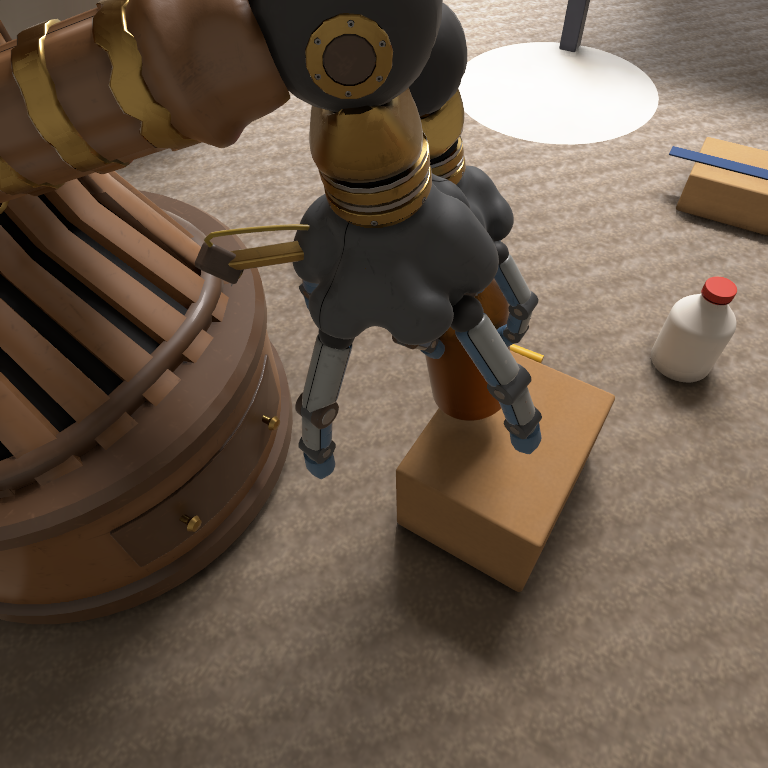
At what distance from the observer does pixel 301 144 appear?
5.000ft

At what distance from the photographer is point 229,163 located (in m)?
1.482

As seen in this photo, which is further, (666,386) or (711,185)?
(711,185)

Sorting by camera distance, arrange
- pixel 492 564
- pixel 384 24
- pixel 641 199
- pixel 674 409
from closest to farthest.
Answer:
pixel 384 24 → pixel 492 564 → pixel 674 409 → pixel 641 199

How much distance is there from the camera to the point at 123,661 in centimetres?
80.2

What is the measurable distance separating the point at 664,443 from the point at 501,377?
0.698 m

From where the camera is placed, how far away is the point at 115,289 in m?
0.717

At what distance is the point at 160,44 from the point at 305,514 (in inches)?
29.79

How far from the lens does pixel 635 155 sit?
1.459 metres

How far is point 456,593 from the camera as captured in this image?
2.770ft

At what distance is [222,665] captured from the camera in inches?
31.34

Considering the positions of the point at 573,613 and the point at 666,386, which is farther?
the point at 666,386

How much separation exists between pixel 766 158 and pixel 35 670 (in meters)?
1.584

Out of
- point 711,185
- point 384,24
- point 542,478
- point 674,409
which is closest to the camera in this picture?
point 384,24

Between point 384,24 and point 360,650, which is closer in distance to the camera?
point 384,24

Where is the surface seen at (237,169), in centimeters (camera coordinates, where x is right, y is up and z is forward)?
(-34.9, 51.1, 146.6)

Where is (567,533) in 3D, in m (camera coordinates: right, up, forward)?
(0.266, -0.217, 0.893)

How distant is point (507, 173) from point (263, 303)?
85.0cm

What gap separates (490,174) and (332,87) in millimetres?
1262

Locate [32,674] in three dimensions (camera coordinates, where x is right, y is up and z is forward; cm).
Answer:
(-45.4, -37.5, 79.5)

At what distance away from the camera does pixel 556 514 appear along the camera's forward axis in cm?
74.2

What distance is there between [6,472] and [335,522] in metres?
0.438

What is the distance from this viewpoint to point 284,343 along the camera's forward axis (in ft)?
3.703
